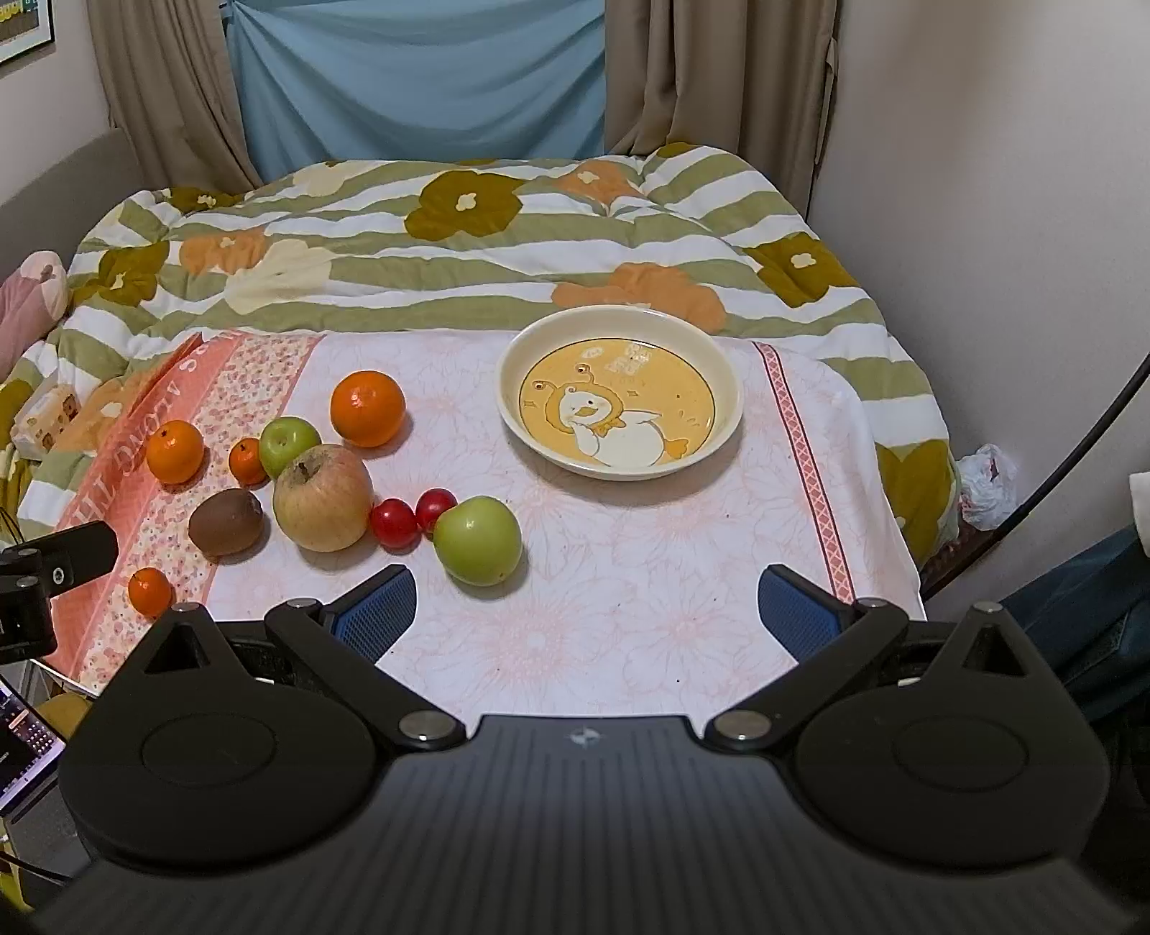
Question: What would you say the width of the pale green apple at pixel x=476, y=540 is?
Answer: That'd be about 5.5 centimetres.

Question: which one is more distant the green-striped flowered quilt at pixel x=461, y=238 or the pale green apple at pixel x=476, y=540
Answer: The green-striped flowered quilt is farther.

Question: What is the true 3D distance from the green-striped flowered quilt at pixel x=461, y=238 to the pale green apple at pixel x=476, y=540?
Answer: It's about 82.1 centimetres.

